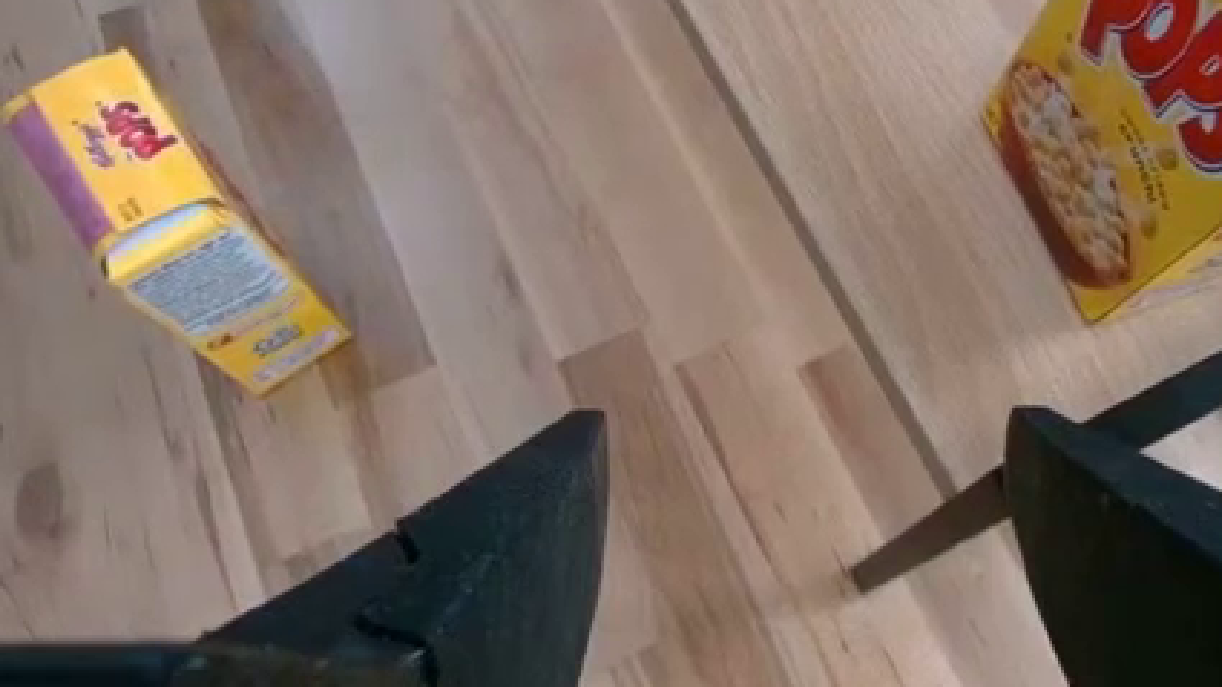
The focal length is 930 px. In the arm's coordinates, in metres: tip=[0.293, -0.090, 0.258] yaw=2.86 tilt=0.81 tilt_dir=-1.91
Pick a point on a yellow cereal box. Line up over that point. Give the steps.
Yellow cereal box: at (191, 265)
Where the gripper would land: (715, 640)
Error right in the image ≈ -0.166 m
Error up in the image ≈ 0.096 m
Image right, in the arm's axes = (cos(yaw), sin(yaw)) = (cos(2.86), sin(2.86)) = (-0.961, 0.278)
Image up, in the arm's axes = (-sin(yaw), cos(yaw)) = (-0.278, -0.961)
Move = error right × image right + error up × image up = -0.166 × (-0.961, 0.278) + 0.096 × (-0.278, -0.961) = (0.133, -0.138) m
New position = tip + move = (0.293, -0.090) + (0.133, -0.138) = (0.426, -0.228) m
Distance to move = √(0.133² + (-0.138)²) = 0.192 m
Already lined up (within 0.02 m)? 0.192 ≥ 0.02, so no
